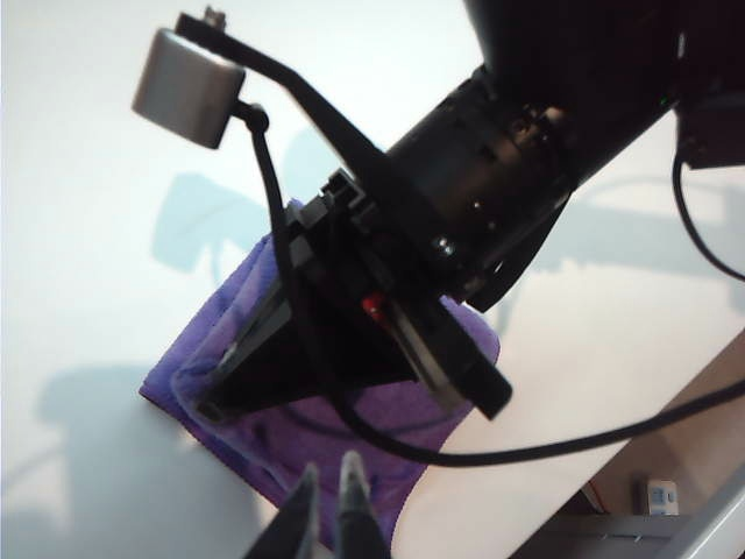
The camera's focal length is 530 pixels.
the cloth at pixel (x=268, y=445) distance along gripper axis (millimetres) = 133
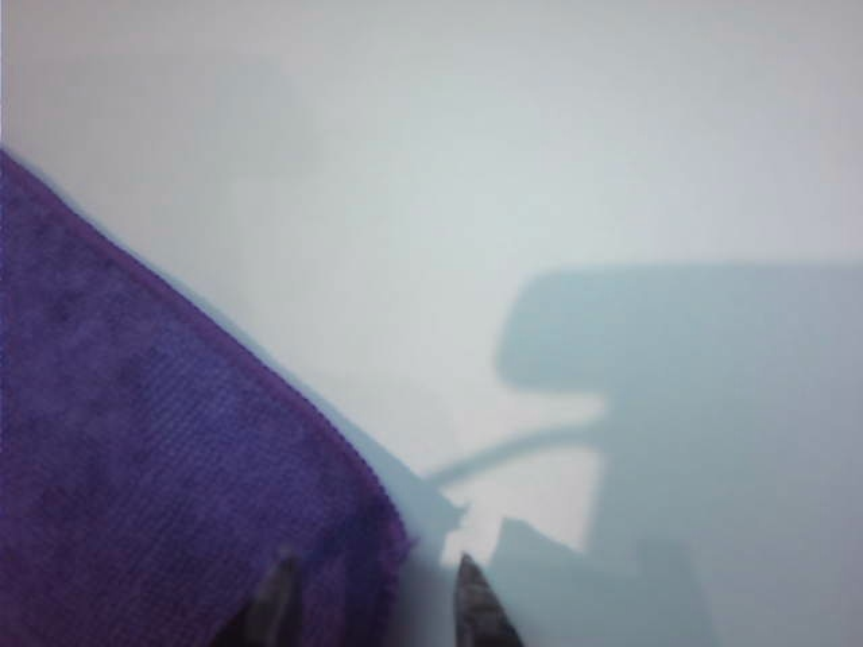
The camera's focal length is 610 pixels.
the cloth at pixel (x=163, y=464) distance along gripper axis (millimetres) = 33
